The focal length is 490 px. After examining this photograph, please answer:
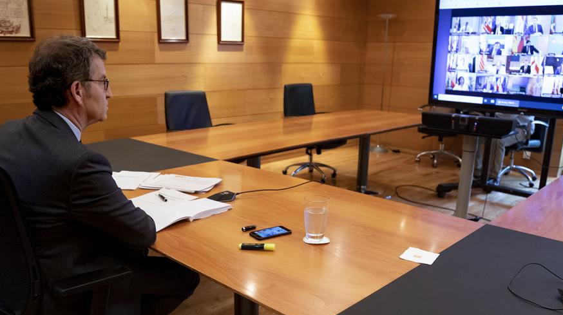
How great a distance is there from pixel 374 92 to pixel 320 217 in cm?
622

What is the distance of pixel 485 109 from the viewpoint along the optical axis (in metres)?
3.62

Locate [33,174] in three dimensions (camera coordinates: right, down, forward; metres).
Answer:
(-0.73, 0.05, 1.46)

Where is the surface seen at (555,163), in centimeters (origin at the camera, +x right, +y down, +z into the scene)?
(331, 8, 600)

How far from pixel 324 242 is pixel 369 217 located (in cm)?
35

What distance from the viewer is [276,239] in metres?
1.70

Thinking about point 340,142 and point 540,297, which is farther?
point 340,142

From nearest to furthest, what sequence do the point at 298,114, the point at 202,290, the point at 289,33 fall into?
the point at 202,290, the point at 298,114, the point at 289,33

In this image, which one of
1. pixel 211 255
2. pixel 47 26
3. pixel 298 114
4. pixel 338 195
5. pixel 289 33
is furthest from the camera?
pixel 289 33

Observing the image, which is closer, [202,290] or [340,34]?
[202,290]

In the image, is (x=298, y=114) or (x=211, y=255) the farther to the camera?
(x=298, y=114)

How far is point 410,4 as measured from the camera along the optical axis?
7.03m

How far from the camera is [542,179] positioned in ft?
15.5

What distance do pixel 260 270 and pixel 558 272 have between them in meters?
0.89

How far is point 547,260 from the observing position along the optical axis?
1.55 m

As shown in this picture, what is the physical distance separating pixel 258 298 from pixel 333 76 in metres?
6.23

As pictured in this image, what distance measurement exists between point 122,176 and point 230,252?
1.10 m

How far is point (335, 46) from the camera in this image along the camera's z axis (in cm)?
720

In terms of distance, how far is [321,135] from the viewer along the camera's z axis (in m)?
3.93

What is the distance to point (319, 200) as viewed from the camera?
1723 mm

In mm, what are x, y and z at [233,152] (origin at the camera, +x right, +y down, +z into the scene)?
(-309, -28, 3182)

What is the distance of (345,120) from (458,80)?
1310 mm

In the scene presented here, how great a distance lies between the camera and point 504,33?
137 inches
